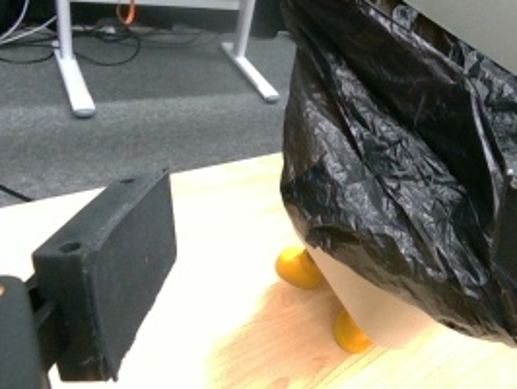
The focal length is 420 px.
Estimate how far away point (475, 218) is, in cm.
14.7
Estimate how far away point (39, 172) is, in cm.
119.6
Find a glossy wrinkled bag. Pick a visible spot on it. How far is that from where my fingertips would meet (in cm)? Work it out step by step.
Where the fingertips would meet: at (328, 196), depth: about 11.4 cm
Glossy wrinkled bag: at (416, 121), depth: about 15.9 cm
Forward = object depth - fingertip depth = 15.9 - 11.4 = 4.5 cm
Right of the fingertips: about 3.7 cm
Down from the fingertips: about -2.5 cm
Straight-line distance = sqrt(forward^2 + right^2 + down^2) = sqrt(4.5^2 + 3.7^2 + (-2.5)^2) = 6.3 cm
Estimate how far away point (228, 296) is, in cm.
36.1
